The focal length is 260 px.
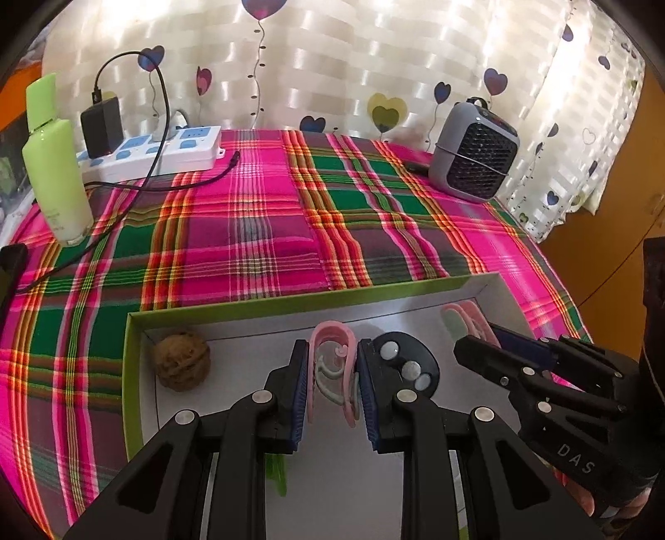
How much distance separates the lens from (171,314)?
100 mm

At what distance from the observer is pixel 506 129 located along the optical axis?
226 millimetres

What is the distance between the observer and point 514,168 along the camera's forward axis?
19.11 inches

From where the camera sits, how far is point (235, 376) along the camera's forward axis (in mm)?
120

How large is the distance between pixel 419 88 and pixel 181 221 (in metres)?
0.426

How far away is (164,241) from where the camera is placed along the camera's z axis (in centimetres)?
16.1

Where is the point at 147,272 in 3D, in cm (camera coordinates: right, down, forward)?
(-12.7, -0.7, 14.3)

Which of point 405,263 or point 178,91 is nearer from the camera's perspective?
point 405,263

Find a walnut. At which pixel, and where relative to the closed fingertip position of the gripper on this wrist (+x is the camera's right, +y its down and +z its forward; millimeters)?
[181,361], offset (-67, 0, -35)

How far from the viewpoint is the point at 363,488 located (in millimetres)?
99

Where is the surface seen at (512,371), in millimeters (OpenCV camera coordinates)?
(89, 44, 99)

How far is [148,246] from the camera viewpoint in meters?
0.155

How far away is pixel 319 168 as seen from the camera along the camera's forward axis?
0.270m

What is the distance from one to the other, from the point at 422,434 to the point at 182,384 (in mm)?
102

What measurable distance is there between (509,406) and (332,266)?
0.571ft

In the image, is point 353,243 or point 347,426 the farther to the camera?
point 353,243

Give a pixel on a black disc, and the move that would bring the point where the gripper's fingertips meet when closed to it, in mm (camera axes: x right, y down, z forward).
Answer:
[405, 363], offset (37, 6, -9)

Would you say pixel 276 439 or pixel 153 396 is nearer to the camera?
pixel 276 439

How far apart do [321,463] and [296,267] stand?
12.4 cm
